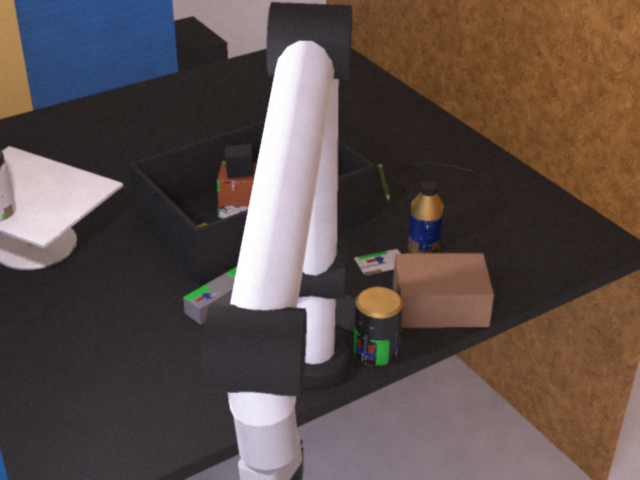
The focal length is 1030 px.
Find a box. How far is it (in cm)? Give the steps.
Location: (443, 290)
Edges: (442, 254), (443, 326)
Size in the image = √((443 - 442)² + (326 - 254)²) = 72 px
Actual size ≈ 12.8 cm
Distance from the camera = focal length · actual size / size in the image = 1030 · 12.8 / 72 = 183.1 cm
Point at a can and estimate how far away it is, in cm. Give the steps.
Location: (377, 326)
Edges: (376, 365), (379, 287)
Size in the image = √((379 - 376)² + (365 - 287)²) = 78 px
Actual size ≈ 12.5 cm
Distance from the camera = focal length · actual size / size in the image = 1030 · 12.5 / 78 = 165.1 cm
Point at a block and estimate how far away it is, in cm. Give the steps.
Location: (239, 161)
Edges: (225, 162), (252, 159)
Size in the image = √((252 - 225)² + (162 - 159)²) = 27 px
Actual size ≈ 5.1 cm
Distance from the camera = focal length · actual size / size in the image = 1030 · 5.1 / 27 = 194.6 cm
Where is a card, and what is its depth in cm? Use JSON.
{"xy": [377, 262], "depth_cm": 186.8}
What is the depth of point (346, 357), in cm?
161.5
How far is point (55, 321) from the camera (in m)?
1.727
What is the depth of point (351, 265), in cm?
186.2
